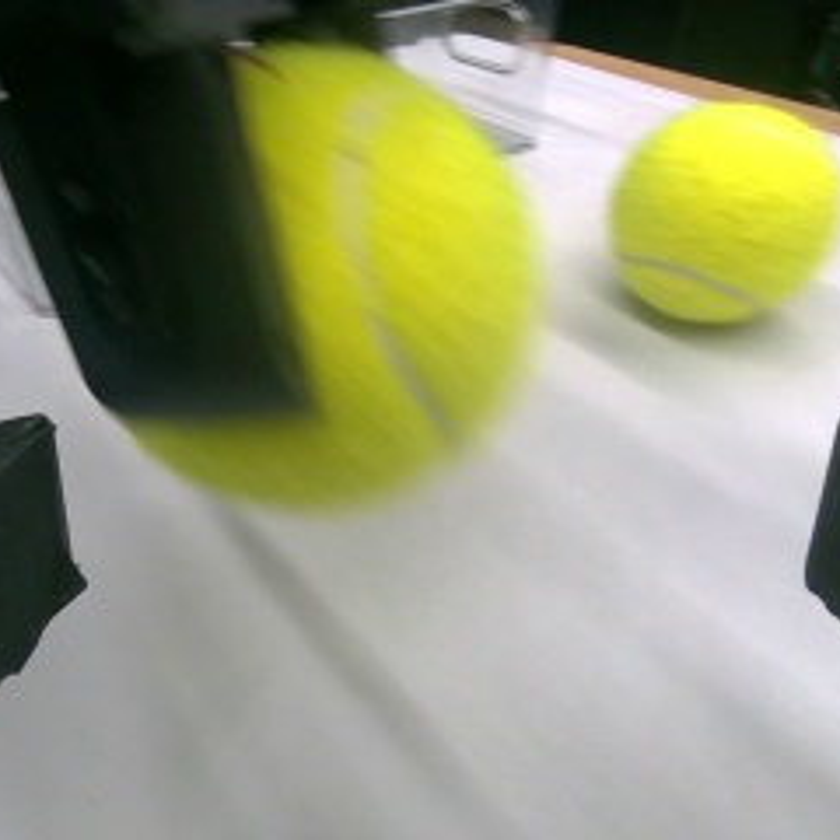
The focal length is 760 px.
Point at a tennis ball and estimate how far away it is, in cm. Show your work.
Pixel: (726, 194)
Opposite edges: (726, 106), (726, 320)
Size in the image = 320 - 106 = 214 px
True size ≈ 6.1 cm
Depth = focal length × true size / size in the image = 760 × 6.1 / 214 = 21.7 cm
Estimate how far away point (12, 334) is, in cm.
24.5
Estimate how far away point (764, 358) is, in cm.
23.3
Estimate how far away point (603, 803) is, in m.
0.13
